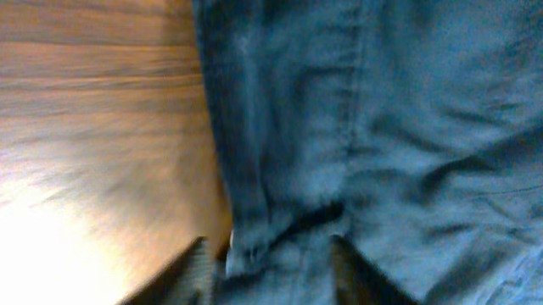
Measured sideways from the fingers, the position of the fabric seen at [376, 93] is 0.037 meters to the right.
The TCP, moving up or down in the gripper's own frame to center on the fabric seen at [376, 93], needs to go 0.049 meters up.
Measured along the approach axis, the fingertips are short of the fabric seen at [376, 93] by 0.024 meters.
